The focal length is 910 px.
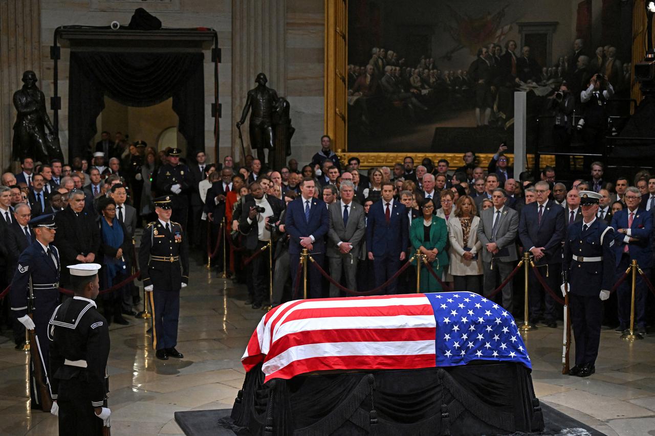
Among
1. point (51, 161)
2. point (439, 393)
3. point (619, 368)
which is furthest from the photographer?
point (51, 161)

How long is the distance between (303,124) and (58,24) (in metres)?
5.36

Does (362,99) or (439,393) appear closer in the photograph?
(439,393)

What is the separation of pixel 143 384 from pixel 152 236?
173 centimetres

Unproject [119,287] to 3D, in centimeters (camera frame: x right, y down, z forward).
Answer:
(-245, 81, 1075)

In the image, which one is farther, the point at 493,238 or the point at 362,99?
the point at 362,99

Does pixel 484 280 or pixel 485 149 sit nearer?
pixel 484 280

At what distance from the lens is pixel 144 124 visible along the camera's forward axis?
78.6ft

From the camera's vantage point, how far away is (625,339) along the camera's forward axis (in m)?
11.0

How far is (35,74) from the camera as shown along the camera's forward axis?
17.5 m

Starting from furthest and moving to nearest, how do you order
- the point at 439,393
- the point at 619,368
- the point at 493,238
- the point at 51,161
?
the point at 51,161 → the point at 493,238 → the point at 619,368 → the point at 439,393

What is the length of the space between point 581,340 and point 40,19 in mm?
13385

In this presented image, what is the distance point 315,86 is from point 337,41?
40.9 inches

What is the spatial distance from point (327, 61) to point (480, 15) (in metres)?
3.32

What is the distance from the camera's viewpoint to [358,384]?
7238 mm

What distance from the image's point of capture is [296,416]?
7.14m

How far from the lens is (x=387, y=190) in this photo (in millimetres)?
11570

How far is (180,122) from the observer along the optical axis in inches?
746

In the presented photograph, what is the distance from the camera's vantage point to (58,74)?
1848 cm

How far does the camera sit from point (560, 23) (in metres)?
18.8

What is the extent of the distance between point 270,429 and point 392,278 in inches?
184

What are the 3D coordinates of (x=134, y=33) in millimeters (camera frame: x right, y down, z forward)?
(-3842, -3664, 18172)

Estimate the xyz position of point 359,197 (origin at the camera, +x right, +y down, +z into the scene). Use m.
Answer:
(0.48, -0.30, 13.42)
